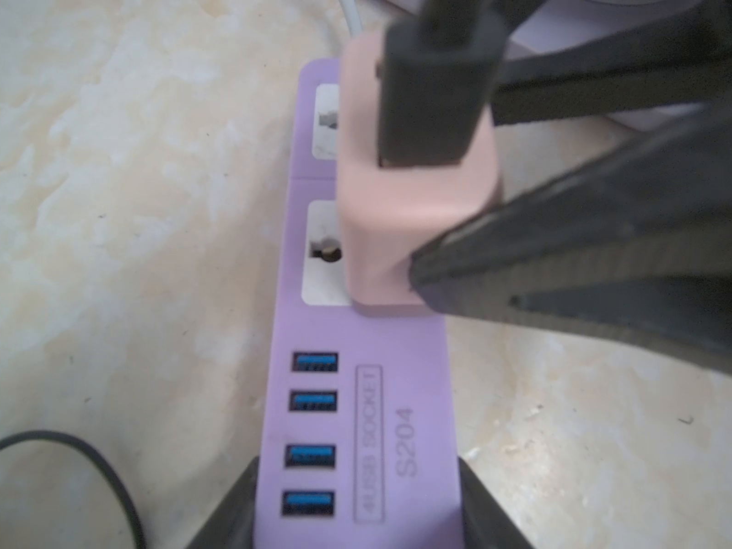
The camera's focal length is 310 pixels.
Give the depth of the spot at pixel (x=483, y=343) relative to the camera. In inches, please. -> It's roughly 4.5 in from the lens.
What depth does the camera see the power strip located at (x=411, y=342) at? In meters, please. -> Its depth is about 0.083 m.
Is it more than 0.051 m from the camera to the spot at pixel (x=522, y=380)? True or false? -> true
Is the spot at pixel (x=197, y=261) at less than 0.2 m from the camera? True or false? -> true
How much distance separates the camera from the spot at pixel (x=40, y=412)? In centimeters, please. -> I'd say 8.8 cm.
